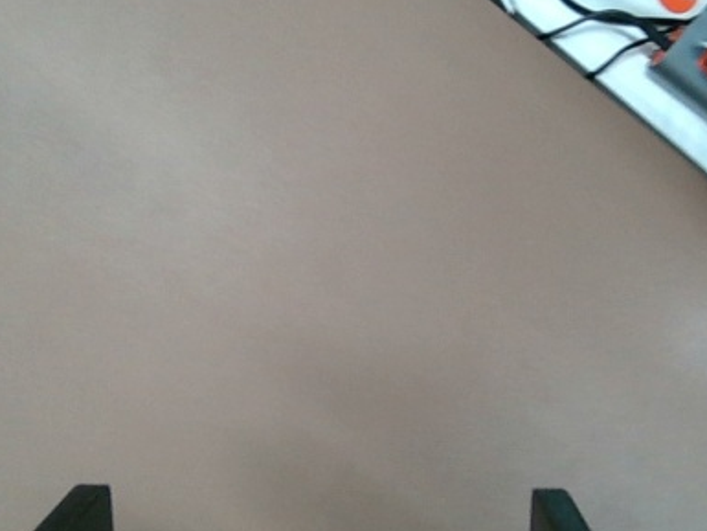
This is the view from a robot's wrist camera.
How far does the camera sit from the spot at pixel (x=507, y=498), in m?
About 0.428 metres

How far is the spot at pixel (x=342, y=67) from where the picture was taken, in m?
About 0.427 metres

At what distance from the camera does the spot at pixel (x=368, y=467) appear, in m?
About 0.422 metres

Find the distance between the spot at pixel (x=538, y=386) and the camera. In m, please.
About 0.431 metres

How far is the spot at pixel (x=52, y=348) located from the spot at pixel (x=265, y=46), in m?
About 0.215 metres

